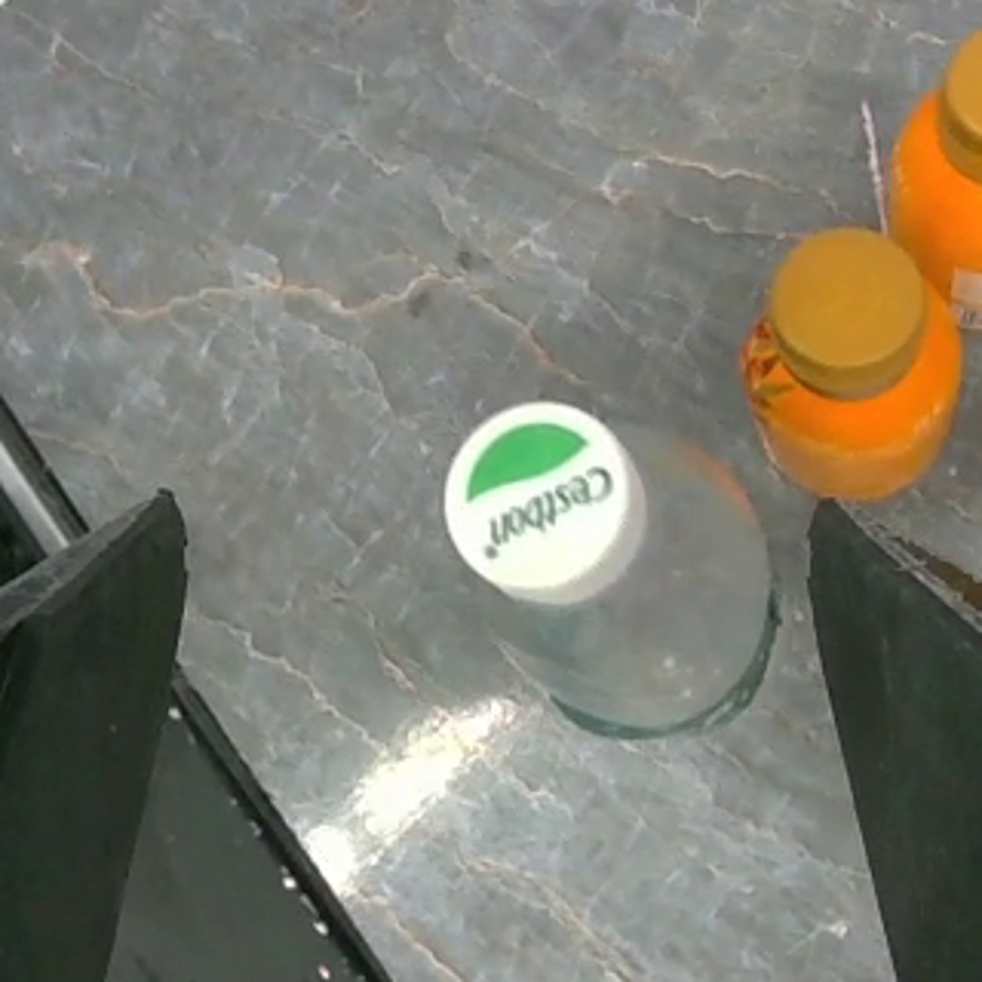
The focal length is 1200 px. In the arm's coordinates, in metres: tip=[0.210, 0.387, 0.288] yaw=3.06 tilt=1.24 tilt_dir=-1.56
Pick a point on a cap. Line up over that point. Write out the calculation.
Cap: at (541, 486)
Going straight down, the gripper lands at: (576, 595)
Gap right in the image ≈ -0.004 m
Gap up in the image ≈ 0.018 m
Image right, in the arm's axes = (cos(yaw), sin(yaw)) = (cos(3.06), sin(3.06)) = (-0.997, 0.082)
Image up, in the arm's axes = (-sin(yaw), cos(yaw)) = (-0.082, -0.997)
Move = gap right * image right + gap up * image up = -0.004 * (-0.997, 0.082) + 0.018 * (-0.082, -0.997) = (0.003, -0.018) m
Goal = tip + move = (0.210, 0.387) + (0.003, -0.018) = (0.213, 0.369) m
Distance to move = sqrt(0.003^2 + (-0.018)^2) = 0.018 m
Lined up before moving (within 0.02 m)? 0.018 < 0.02, so yes
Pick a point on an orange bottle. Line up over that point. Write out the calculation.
Orange bottle: at (857, 348)
Going straight down, the gripper lands at: (576, 595)
Gap right in the image ≈ 0.052 m
Gap up in the image ≈ 0.076 m
Image right, in the arm's axes = (cos(yaw), sin(yaw)) = (cos(3.06), sin(3.06)) = (-0.997, 0.082)
Image up, in the arm's axes = (-sin(yaw), cos(yaw)) = (-0.082, -0.997)
Move = gap right * image right + gap up * image up = 0.052 * (-0.997, 0.082) + 0.076 * (-0.082, -0.997) = (-0.058, -0.072) m
Goal = tip + move = (0.210, 0.387) + (-0.058, -0.072) = (0.152, 0.315) m
Distance to move = sqrt((-0.058)^2 + (-0.072)^2) = 0.092 m
Lined up before moving (within 0.02 m)? 0.092 >= 0.02, so no
